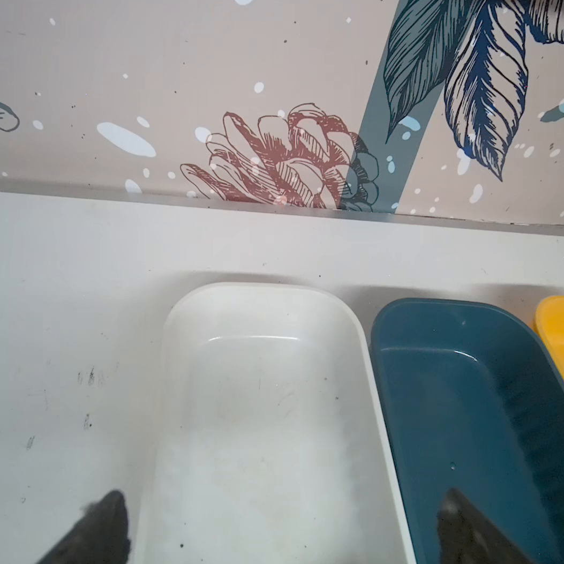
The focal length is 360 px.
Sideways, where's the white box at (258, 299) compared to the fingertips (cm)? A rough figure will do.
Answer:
2 centimetres to the left
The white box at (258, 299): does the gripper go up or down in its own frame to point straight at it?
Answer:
down
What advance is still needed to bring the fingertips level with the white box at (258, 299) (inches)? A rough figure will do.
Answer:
9 inches
